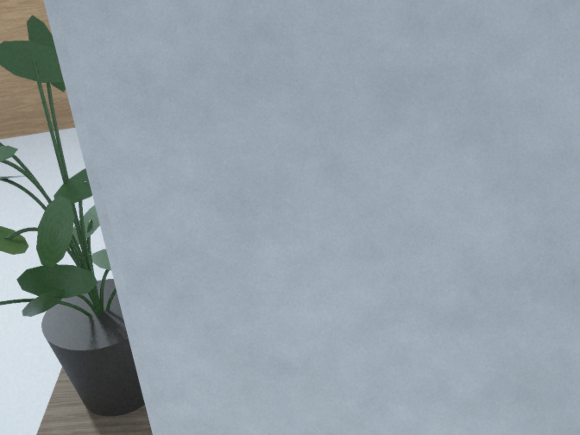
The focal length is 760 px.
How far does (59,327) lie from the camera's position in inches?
33.24

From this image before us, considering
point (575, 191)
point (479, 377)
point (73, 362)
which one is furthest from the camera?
point (73, 362)

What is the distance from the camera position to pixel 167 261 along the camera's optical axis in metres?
0.48

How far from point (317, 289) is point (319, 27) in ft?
0.55

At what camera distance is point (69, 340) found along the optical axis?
82.3 centimetres

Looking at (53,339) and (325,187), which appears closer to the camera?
(325,187)

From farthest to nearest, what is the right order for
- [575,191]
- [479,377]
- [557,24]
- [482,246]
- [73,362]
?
1. [73,362]
2. [479,377]
3. [482,246]
4. [575,191]
5. [557,24]

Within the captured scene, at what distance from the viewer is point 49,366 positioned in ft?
7.65

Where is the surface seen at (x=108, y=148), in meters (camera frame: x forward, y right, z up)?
(0.445, -0.106, 0.040)

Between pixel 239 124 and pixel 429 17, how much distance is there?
118mm

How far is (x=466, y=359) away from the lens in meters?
0.48

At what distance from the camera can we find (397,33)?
15.02 inches

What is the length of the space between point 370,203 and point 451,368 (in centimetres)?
13.2

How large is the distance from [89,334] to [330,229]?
0.47 meters

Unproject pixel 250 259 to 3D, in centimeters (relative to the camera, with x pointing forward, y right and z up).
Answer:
(47.0, -2.4, -2.6)

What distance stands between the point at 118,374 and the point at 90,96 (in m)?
0.48

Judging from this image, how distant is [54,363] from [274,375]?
6.520ft

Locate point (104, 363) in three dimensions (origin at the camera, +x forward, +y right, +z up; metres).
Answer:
(0.824, -0.201, -0.159)

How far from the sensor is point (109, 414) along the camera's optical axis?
2.892 feet

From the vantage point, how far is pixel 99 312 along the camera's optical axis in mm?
859

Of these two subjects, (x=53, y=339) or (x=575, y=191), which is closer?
(x=575, y=191)

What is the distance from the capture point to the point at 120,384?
0.85m

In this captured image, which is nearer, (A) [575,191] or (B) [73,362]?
(A) [575,191]
